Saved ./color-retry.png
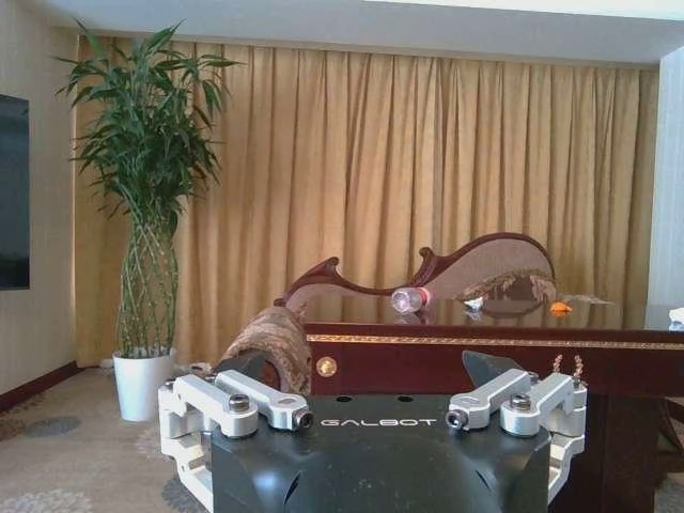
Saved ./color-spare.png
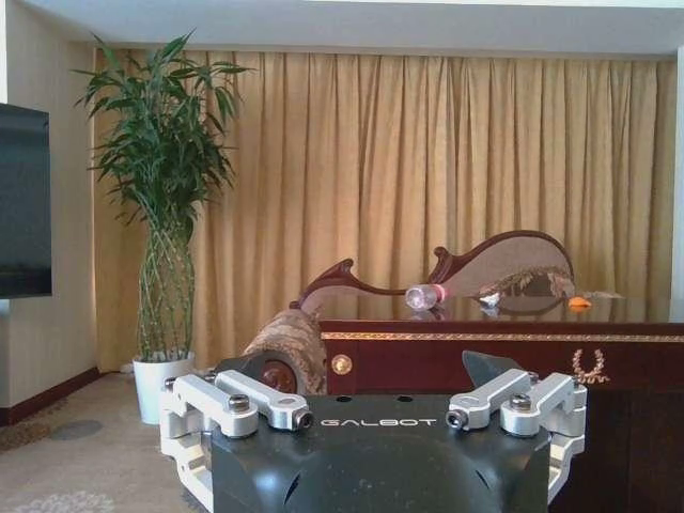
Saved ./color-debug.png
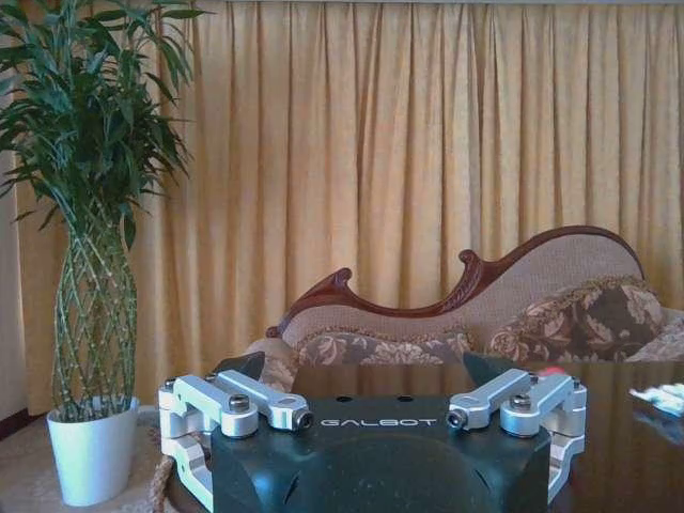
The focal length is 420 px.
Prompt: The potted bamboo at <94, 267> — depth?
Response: 1.67 metres from the camera.

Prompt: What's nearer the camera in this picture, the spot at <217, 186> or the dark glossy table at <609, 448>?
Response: the dark glossy table at <609, 448>

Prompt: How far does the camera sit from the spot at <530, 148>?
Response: The spot at <530, 148> sits about 2.44 metres away.

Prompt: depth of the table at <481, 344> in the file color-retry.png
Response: Around 0.93 metres.

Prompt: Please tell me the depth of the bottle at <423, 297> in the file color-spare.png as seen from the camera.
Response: The depth is 1.01 metres.

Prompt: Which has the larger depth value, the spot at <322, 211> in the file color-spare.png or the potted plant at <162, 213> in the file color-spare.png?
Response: The spot at <322, 211> in the file color-spare.png is further.

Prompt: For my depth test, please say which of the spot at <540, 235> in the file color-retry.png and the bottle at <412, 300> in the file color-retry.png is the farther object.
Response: The spot at <540, 235> in the file color-retry.png, by depth.

